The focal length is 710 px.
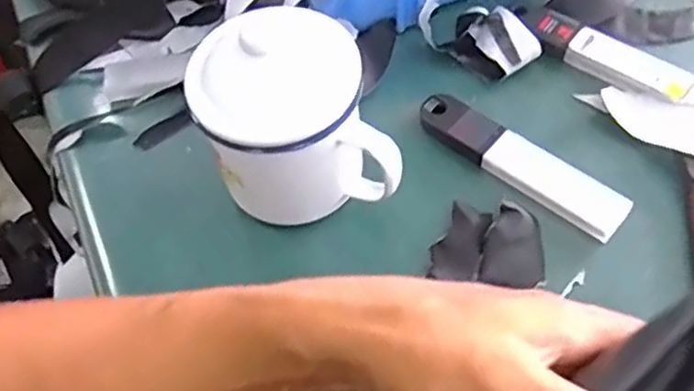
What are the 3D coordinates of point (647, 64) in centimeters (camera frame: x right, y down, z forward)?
(17.9, -7.8, 42.5)

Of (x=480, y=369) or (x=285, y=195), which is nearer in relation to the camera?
(x=480, y=369)

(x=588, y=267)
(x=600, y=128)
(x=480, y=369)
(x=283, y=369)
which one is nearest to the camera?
(x=480, y=369)

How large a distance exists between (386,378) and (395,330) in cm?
1.5

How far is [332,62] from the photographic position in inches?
13.12

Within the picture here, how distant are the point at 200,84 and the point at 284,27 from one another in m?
0.049

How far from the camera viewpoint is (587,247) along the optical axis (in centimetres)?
37.8

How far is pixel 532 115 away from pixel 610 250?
0.097 meters

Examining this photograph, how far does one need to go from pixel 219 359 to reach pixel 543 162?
234 millimetres

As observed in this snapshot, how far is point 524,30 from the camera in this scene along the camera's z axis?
0.443m

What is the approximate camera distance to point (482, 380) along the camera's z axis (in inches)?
8.28

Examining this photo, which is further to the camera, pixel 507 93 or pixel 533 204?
pixel 507 93

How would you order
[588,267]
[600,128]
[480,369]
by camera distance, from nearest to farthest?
1. [480,369]
2. [588,267]
3. [600,128]

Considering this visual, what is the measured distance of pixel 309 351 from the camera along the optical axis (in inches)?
9.12

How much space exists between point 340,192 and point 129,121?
0.150m

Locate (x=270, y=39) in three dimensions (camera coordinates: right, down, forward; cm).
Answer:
(-3.5, -7.1, 32.8)

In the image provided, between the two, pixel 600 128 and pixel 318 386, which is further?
pixel 600 128

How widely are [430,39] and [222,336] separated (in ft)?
0.944

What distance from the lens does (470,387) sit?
21.2 cm

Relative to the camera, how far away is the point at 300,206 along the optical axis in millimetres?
387

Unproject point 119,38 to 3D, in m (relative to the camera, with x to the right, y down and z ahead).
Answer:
(-0.150, -0.104, 0.471)

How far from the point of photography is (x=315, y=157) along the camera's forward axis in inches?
14.00

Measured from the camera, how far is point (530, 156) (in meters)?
0.403
